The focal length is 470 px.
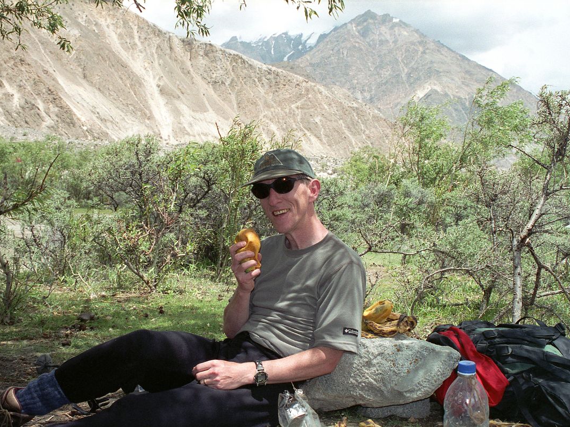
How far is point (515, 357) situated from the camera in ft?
9.38

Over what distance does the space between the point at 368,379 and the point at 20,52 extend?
5572 centimetres

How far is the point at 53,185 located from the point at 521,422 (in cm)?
1562

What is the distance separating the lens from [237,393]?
7.11 ft

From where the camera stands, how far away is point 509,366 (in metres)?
2.83

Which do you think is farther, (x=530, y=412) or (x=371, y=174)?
(x=371, y=174)

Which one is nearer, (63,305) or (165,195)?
(63,305)

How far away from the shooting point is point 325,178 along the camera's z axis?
11222mm

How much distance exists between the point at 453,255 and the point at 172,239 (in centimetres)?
428

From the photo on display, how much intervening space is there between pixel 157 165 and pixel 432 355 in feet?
20.6

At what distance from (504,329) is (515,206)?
6.41ft

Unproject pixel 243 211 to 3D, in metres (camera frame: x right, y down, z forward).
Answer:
(-0.74, -0.03, 8.39)

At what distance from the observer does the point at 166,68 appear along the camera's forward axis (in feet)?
223

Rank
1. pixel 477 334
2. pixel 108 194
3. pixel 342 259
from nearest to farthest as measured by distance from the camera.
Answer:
1. pixel 342 259
2. pixel 477 334
3. pixel 108 194

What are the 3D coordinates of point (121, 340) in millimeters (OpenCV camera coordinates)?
(-773, 602, 2186)

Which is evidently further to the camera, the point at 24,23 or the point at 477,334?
the point at 24,23

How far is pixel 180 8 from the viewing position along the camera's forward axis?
4992 millimetres

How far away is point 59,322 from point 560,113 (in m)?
5.21

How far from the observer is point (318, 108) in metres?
79.9

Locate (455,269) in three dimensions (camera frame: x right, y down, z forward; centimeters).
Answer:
(154, 51, 424)

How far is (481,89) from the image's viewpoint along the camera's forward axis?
16313mm

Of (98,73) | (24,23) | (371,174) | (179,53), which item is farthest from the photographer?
(179,53)

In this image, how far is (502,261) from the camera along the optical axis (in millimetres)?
4811
